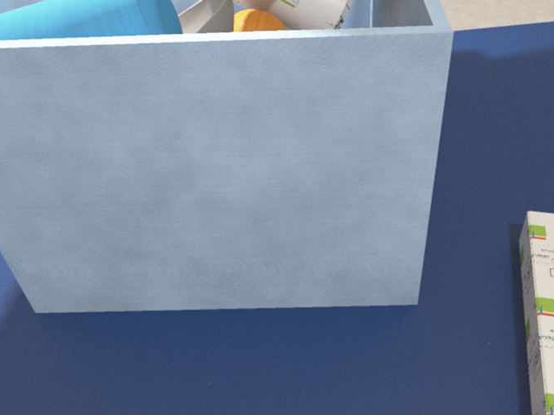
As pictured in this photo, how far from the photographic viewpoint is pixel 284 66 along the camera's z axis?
30.2 cm

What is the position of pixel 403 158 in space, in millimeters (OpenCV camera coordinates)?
(77, -30, 337)

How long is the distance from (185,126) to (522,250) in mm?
293

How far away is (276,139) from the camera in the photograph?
0.333 metres

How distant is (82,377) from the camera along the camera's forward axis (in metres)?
0.404

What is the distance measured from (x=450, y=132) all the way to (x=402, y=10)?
0.228 metres

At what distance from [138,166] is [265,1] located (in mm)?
267

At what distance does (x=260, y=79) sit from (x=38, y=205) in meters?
0.177

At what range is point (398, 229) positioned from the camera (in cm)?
37.6

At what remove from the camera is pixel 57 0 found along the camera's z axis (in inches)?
13.81

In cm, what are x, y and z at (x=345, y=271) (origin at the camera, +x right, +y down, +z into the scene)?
(5.0, 4.7, 40.6)

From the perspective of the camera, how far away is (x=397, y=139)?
1.077ft

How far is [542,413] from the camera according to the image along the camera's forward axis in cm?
32.4

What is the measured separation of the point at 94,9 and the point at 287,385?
0.269 meters

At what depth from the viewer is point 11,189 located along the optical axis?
37.0cm

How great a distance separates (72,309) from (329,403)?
0.215m

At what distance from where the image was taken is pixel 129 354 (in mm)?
415

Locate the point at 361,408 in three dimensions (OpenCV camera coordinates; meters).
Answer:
(0.056, 0.133, 0.366)
